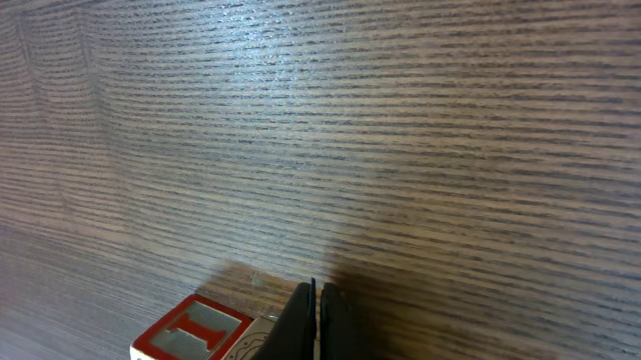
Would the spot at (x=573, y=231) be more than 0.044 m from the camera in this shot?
yes
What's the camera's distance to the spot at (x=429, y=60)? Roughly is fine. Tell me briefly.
0.08 m.
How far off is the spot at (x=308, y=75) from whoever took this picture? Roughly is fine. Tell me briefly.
Around 0.09 m.
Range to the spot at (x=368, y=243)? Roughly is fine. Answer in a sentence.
The spot at (x=368, y=243) sits about 0.09 m away.
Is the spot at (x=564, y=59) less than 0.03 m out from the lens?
no
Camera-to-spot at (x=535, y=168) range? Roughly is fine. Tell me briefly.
Close to 0.07 m.
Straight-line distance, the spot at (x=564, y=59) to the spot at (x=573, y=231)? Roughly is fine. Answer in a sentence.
My estimate is 0.04 m.
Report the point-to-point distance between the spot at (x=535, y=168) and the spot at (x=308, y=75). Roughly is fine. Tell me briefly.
Close to 0.06 m.
